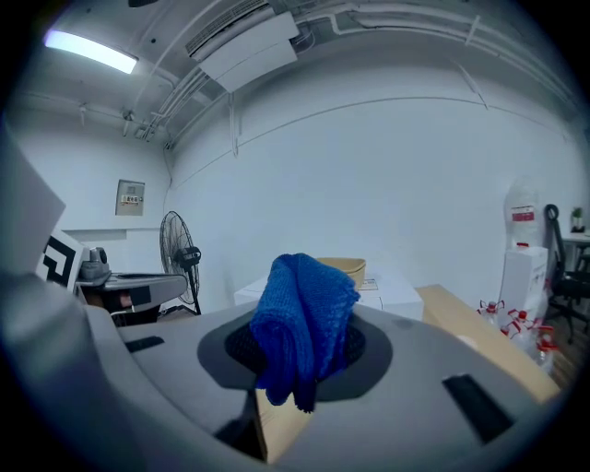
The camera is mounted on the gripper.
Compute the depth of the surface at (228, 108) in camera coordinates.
It's about 151.4 cm away.
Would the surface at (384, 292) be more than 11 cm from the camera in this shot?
Yep
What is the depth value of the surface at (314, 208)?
About 105.1 cm.
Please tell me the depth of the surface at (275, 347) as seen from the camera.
About 6.0 cm from the camera.
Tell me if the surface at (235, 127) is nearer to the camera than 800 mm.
Nope
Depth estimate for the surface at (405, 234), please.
Depth: 81.6 cm.
